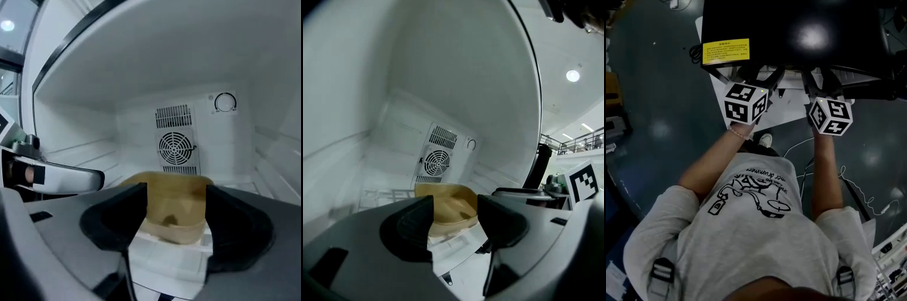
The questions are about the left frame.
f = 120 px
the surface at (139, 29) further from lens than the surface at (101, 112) No
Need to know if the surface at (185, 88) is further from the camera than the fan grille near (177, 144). No
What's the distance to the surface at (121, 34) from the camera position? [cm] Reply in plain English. Somewhere near 6.7 centimetres.
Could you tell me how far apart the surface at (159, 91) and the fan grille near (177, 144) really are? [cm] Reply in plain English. It's about 13.0 centimetres.
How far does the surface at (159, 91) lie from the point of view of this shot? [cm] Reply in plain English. The camera is 24.2 centimetres from the surface at (159, 91).
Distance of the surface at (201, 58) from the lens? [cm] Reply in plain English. Its depth is about 10.2 centimetres.
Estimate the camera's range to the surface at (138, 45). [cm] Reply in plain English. The surface at (138, 45) sits about 8.3 centimetres away.
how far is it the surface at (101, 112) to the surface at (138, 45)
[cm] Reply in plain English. I get 24.0 centimetres.
